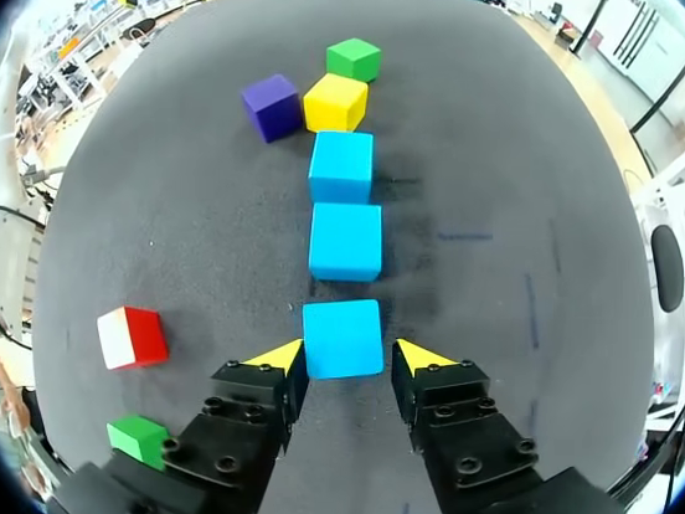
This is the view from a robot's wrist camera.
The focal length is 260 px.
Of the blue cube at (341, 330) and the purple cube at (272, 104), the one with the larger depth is the purple cube.
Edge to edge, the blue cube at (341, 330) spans 29 millimetres.
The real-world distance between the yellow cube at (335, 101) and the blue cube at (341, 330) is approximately 122 millimetres.
